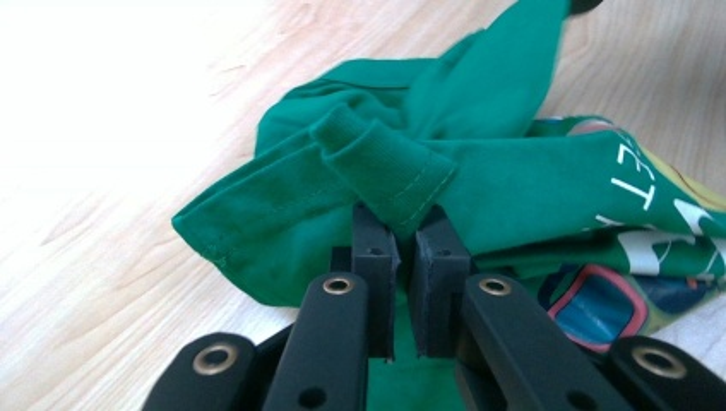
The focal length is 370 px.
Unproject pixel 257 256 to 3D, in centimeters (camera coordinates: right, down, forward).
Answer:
(-4.2, 2.0, 14.9)

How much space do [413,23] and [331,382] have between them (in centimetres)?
27.8

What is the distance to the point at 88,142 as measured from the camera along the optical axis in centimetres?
25.1

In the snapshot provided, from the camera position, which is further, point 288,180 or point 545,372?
point 288,180

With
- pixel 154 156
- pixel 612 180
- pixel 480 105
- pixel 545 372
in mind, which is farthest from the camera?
pixel 154 156

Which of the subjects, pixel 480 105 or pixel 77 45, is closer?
pixel 480 105

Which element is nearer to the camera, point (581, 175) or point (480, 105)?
point (581, 175)

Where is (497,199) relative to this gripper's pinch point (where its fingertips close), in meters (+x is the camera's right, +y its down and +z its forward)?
(0.032, -0.009, 0.001)

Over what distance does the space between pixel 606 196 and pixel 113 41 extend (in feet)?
1.167

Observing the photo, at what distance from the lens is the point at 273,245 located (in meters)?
0.146

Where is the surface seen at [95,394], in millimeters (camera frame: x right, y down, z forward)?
(-132, 93, 181)

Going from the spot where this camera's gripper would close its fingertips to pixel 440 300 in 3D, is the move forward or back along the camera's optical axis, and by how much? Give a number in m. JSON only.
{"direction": "back", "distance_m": 0.033}

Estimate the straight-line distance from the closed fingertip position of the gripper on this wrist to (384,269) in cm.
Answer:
3.4

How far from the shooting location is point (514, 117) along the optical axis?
0.488 feet

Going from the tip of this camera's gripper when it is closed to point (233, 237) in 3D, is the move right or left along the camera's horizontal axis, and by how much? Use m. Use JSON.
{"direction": "left", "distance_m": 0.060}

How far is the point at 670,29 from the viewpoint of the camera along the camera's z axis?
0.824ft

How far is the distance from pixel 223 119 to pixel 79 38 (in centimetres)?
16.9

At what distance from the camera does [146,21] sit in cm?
30.4

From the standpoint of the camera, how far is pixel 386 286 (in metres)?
0.081

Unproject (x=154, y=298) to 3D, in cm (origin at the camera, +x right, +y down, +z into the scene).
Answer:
(-11.2, 5.0, 19.9)

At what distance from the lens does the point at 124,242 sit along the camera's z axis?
0.215 meters

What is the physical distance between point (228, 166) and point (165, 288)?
7.9cm

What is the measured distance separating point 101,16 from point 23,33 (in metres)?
0.066

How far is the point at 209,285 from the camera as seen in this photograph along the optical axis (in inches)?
7.82

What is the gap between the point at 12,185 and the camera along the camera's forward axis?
241 mm

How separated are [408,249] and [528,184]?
4.6cm

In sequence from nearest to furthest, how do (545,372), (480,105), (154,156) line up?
1. (545,372)
2. (480,105)
3. (154,156)
